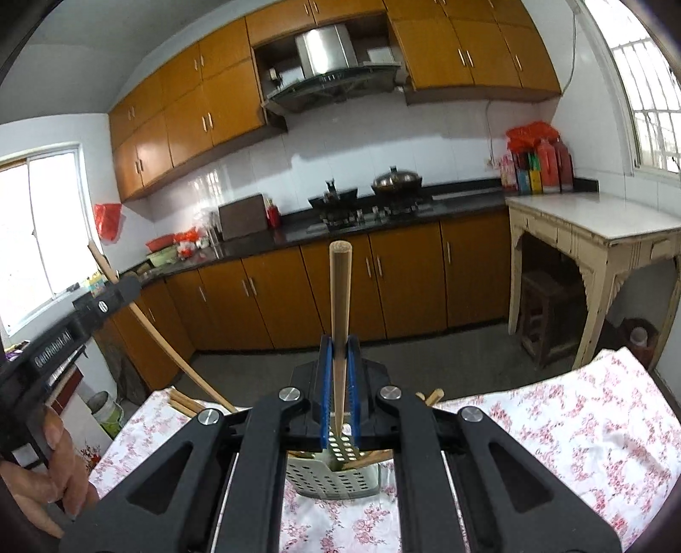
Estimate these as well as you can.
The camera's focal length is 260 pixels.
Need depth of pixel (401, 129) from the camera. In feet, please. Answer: Approx. 5.2 feet
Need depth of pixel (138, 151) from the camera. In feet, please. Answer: Approx. 4.9 feet
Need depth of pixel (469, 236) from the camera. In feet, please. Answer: Approx. 4.1 feet
